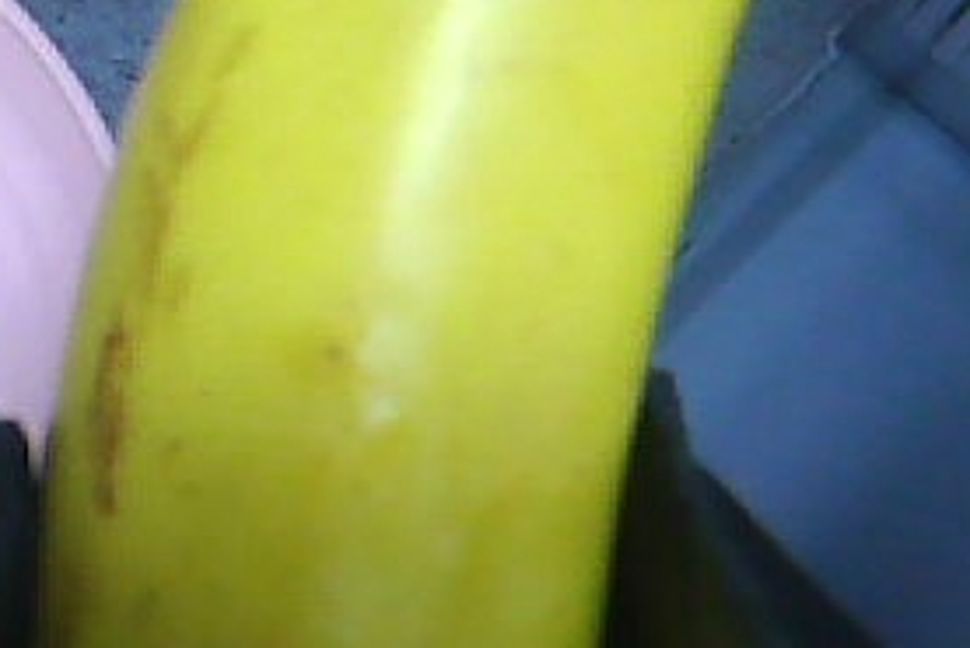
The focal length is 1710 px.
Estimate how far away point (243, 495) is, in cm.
10.2
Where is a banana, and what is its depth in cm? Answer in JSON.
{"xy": [418, 131], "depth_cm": 10.5}
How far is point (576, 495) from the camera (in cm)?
10.8
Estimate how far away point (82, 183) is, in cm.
28.8
